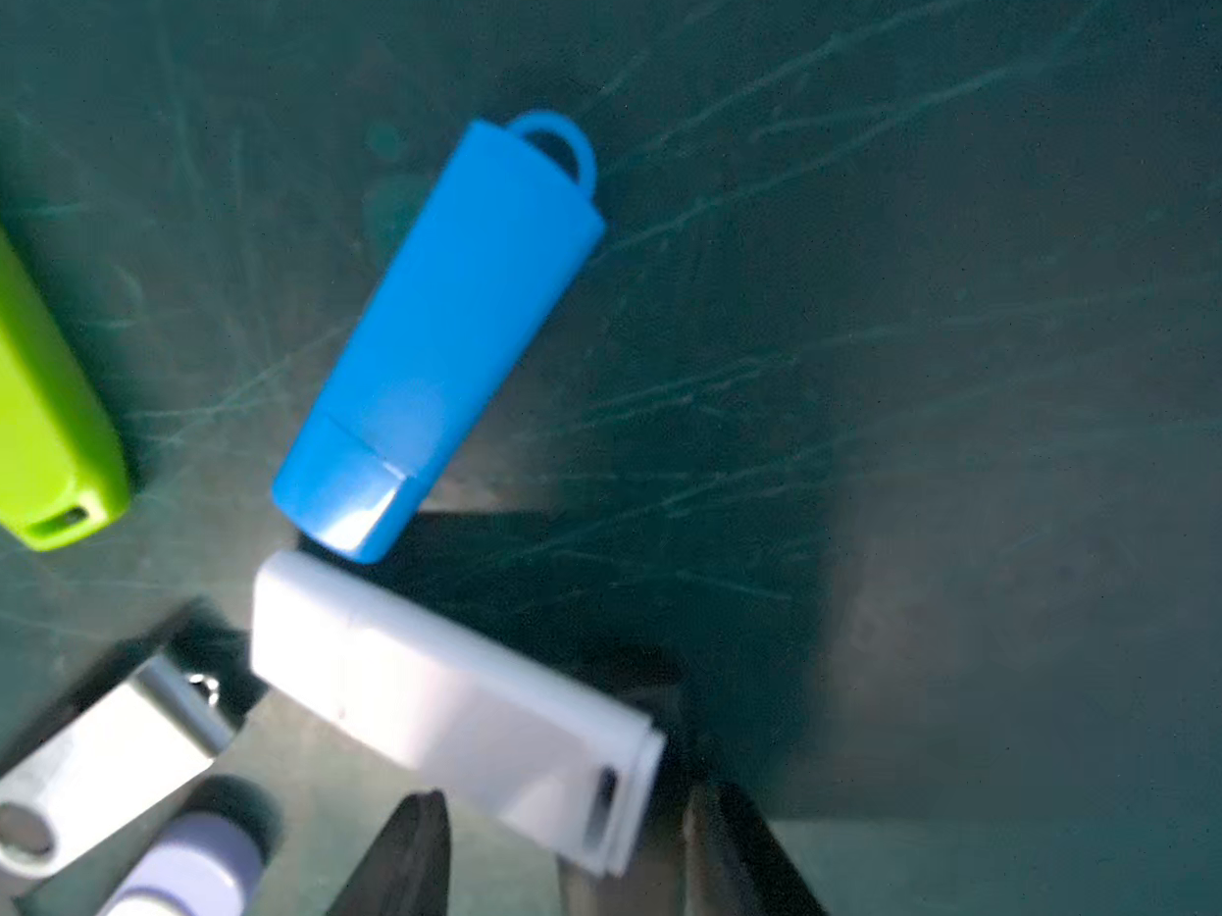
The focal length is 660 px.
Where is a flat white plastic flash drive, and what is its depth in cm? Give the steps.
Position in the image: (445, 700)
Opposite edges: (254, 621), (646, 806)
Span in the image = sqrt((646 - 254)**2 + (806 - 621)**2) = 433 px
Physical span ~ 5.8 cm
Distance = focal length * physical span / span in the image = 660 * 5.8 / 433 = 8.8 cm
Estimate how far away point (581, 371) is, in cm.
8.4
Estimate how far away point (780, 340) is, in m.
0.079
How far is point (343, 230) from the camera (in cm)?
8.2
